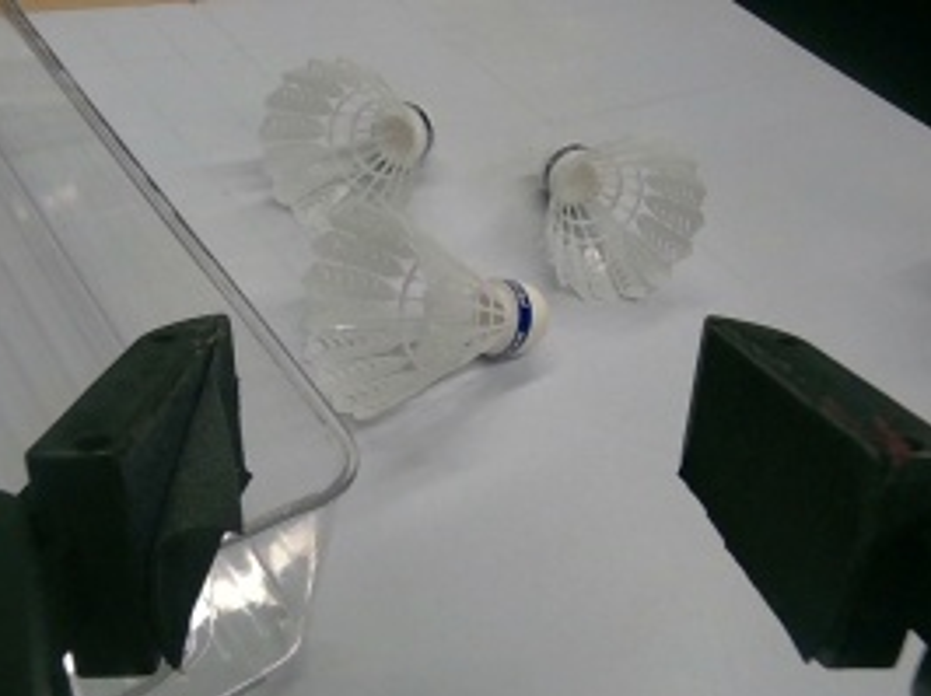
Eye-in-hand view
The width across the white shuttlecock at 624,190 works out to 59 millimeters.
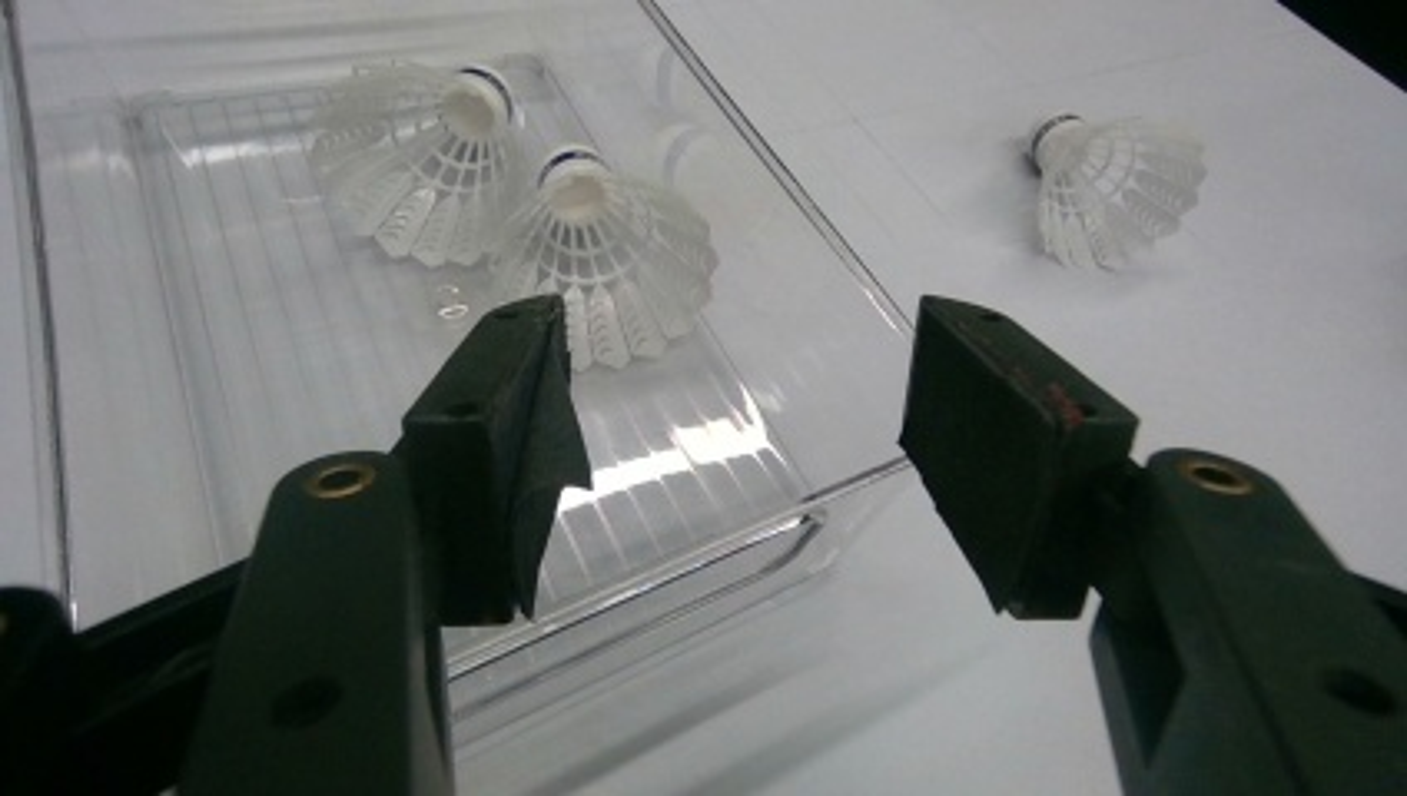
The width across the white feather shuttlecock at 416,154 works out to 71 millimeters.
